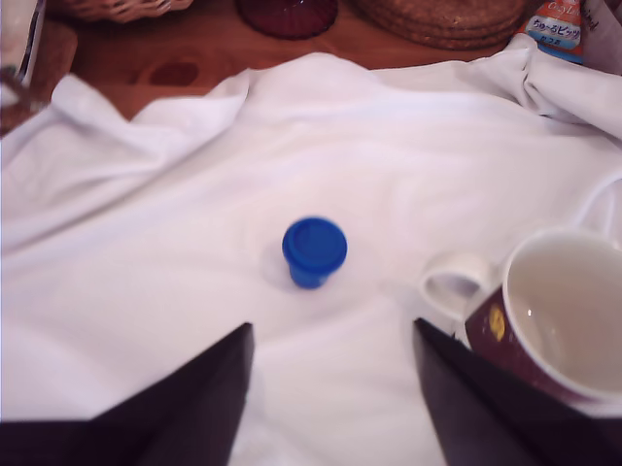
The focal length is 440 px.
1. The blue coffee capsule at 313,251 from the red coffee cup at 560,326, distance (centimetres)? A rough figure will do. Number only.
15
2. Give me the depth of the red coffee cup at 560,326. Report lengths in centimetres. A rough figure will do. Number only.
26
3. Of the two, the blue coffee capsule at 313,251 and the white cloth at 147,251, which one is farther back?
white cloth
4. From the camera's viewpoint, is point 603,90 closer in than point 363,381? Reply YES or NO.
NO
5. Please report the distance between the lens and point 362,423. Report lengths in centimetres. A rough figure will do. Number only.
25
